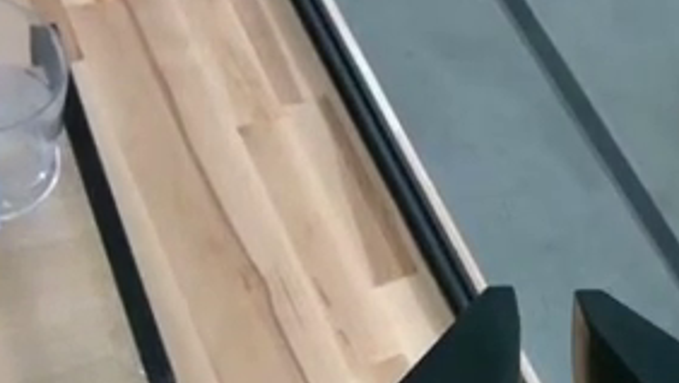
In this photo, does point x=651, y=78 lie less than 1 m from the point the shot was taken from? Return a boolean.
false
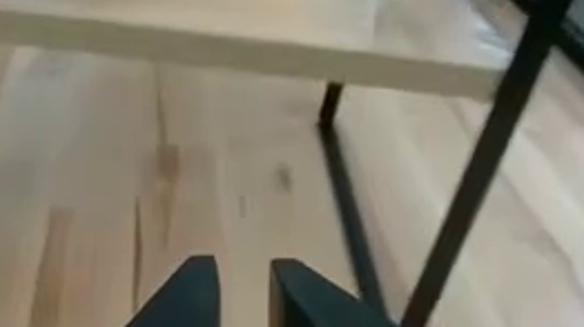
In this photo, does point x=359, y=165 lie less than 0.3 m from the point the shot was taken from? Return a boolean.
false
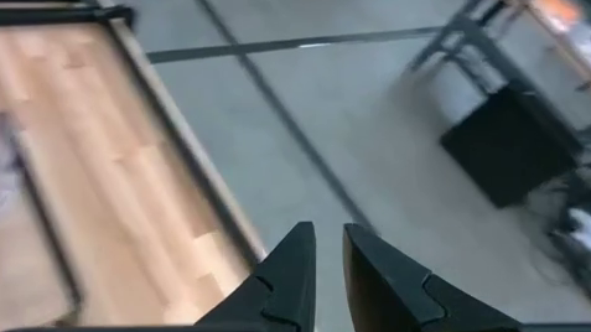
In this photo, does point x=439, y=72 lie less than 2 m from the point the shot was taken from? Return a boolean.
false
